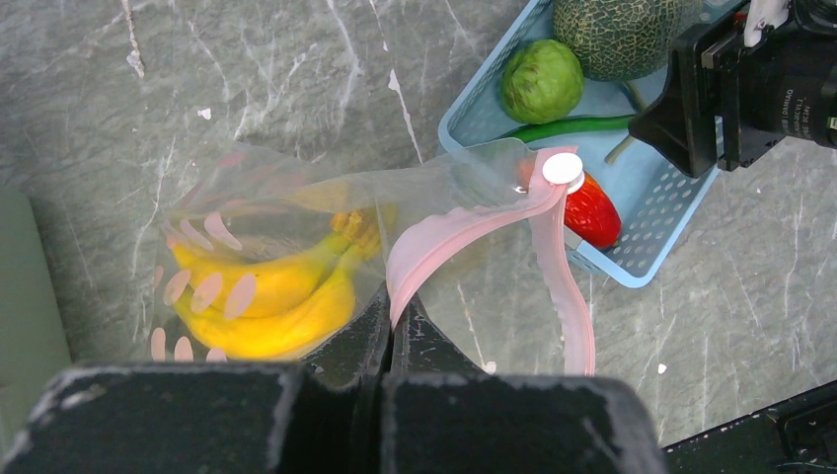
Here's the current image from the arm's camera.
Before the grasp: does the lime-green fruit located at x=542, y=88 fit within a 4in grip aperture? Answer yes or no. Yes.
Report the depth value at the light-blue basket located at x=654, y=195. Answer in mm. Seen from the camera, the light-blue basket located at x=654, y=195 lies at a depth of 407mm.
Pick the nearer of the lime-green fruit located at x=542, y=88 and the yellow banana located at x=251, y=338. In the depth comparison of the lime-green fruit located at x=542, y=88 and the yellow banana located at x=251, y=338, the closer one is the yellow banana.
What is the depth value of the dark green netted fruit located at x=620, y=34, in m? The z-distance from the camera to the dark green netted fruit located at x=620, y=34 is 0.348m.
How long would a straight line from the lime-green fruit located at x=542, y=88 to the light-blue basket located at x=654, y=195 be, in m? From the lime-green fruit located at x=542, y=88 to the light-blue basket located at x=654, y=195 it is 0.158m.
